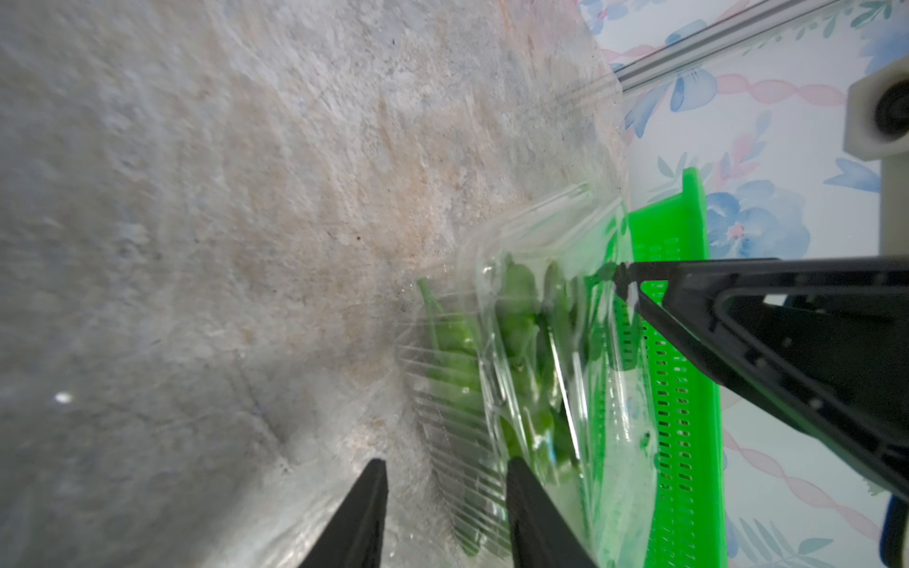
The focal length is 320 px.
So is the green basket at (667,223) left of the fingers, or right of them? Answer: Right.
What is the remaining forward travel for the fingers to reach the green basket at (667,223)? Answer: 0.192 metres.
